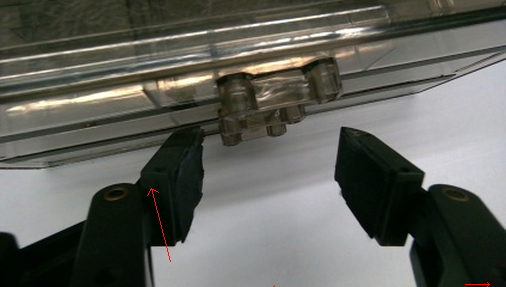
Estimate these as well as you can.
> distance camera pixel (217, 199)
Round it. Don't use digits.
Fifteen centimetres.
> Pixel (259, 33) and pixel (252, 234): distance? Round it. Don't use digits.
Twelve centimetres.
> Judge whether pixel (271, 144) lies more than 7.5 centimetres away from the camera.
Yes.
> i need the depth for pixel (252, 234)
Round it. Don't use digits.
Fifteen centimetres.
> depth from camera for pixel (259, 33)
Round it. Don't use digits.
Seven centimetres.
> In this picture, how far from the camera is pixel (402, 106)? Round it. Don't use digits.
Seventeen centimetres.
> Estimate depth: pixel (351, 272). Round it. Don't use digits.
Sixteen centimetres.
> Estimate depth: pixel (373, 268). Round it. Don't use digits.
Sixteen centimetres.
